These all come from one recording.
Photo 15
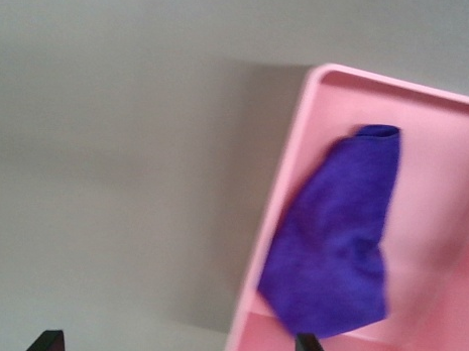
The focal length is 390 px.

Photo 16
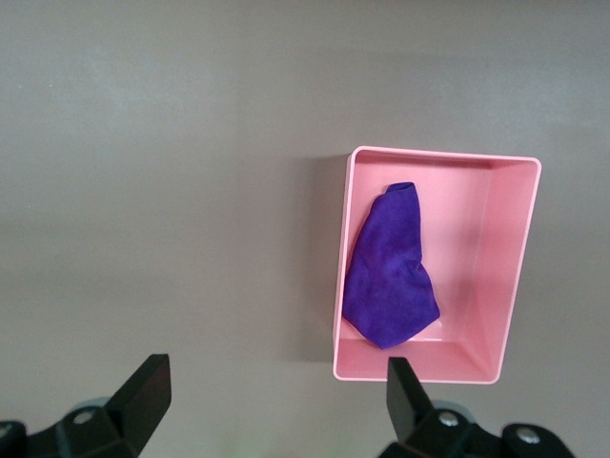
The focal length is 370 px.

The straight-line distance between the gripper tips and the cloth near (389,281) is 42.4 cm.
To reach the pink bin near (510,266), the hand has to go right.
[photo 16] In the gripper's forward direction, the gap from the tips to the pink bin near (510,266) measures 33.8 cm.
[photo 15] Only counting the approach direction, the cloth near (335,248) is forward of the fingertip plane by 25.0 cm.
